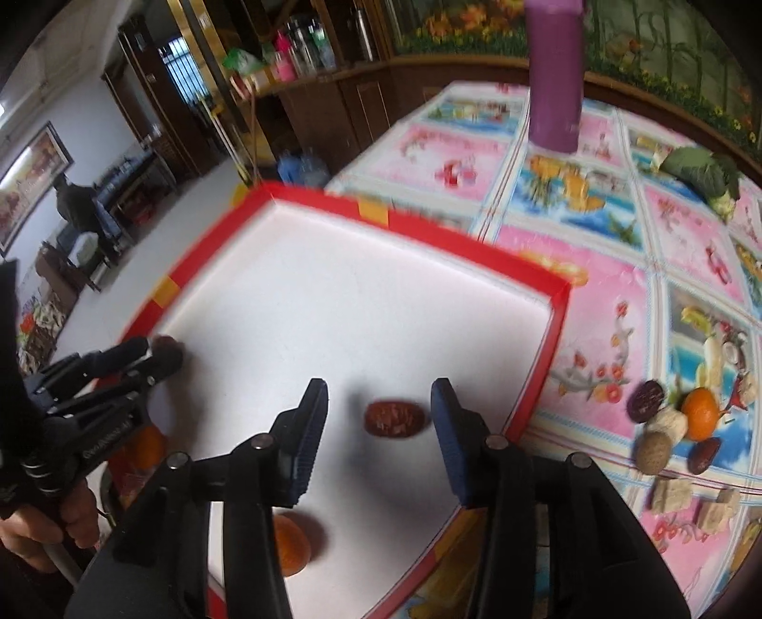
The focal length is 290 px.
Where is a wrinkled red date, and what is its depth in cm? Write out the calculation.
Pixel: (390, 417)
Edge pixels: (365, 419), (425, 419)
Apparent span = 425 − 365 = 60 px
True span ≈ 2.9 cm
Distance from the camera = focal length × true span / apparent span = 290 × 2.9 / 60 = 14.0 cm
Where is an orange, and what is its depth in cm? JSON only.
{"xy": [292, 542], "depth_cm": 9.2}
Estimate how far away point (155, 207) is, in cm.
281.3
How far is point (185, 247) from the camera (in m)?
1.881
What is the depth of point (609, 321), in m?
0.140
